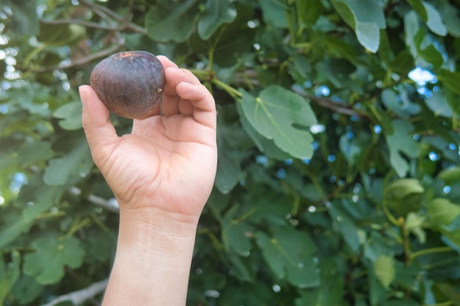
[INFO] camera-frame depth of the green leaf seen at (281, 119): 25 inches.
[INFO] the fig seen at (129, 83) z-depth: 21 inches.
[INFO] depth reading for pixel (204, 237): 33 inches.
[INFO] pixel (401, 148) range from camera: 28 inches.
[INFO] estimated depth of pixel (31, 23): 28 inches.
